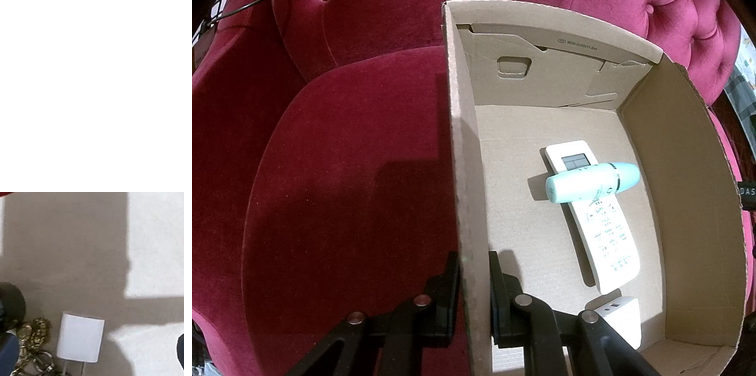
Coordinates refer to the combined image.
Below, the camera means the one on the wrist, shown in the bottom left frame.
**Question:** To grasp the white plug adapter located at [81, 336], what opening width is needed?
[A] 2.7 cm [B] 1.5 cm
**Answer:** [A] 2.7 cm

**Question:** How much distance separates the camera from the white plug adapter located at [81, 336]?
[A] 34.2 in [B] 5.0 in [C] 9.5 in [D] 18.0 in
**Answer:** [B] 5.0 in

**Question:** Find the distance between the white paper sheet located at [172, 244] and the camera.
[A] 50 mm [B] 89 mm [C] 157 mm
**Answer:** [C] 157 mm

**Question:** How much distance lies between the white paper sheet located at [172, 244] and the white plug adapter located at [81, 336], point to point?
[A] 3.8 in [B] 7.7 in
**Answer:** [A] 3.8 in

